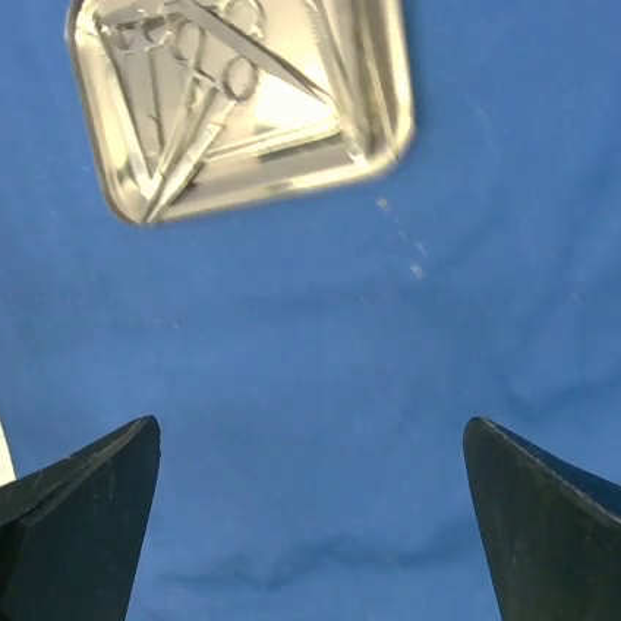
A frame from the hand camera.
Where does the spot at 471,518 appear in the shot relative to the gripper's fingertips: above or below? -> below
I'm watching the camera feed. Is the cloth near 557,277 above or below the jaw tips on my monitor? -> above
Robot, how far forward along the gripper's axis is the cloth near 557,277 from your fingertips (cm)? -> roughly 14.8 centimetres
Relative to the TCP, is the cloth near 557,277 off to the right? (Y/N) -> Y
